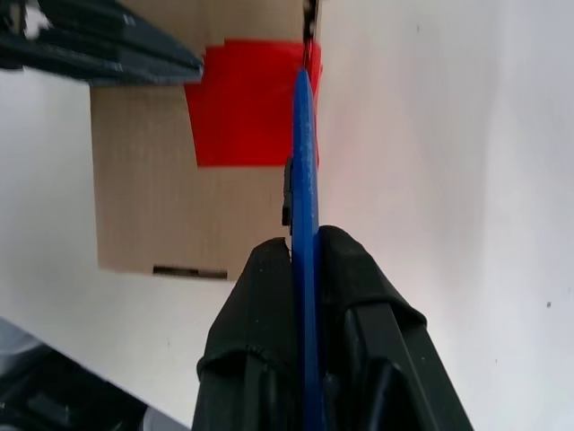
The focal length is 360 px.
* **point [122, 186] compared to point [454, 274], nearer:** point [122, 186]
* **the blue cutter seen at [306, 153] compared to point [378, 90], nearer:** blue cutter seen at [306, 153]
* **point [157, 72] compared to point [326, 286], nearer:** point [326, 286]
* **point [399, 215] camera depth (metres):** 0.200
